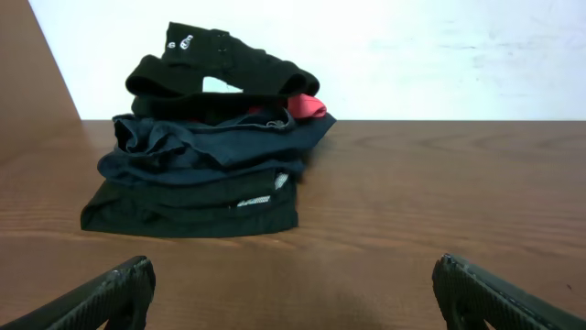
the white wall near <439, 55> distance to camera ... 20.8 inches.
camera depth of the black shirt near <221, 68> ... 15.3 inches.
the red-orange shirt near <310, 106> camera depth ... 16.1 inches.
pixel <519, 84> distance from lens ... 21.5 inches.
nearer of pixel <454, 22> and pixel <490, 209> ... Pixel <490, 209>.
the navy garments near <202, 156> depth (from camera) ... 13.5 inches.
